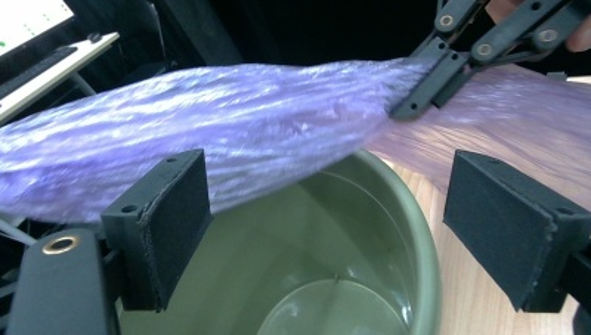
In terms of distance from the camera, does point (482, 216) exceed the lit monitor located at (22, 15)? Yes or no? No
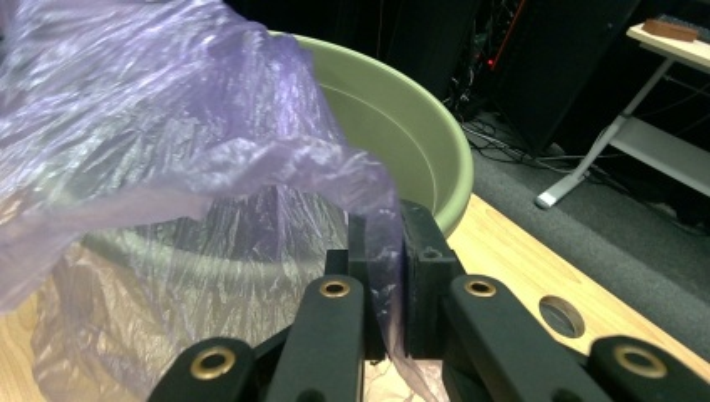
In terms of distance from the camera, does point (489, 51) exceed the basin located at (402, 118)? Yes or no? Yes
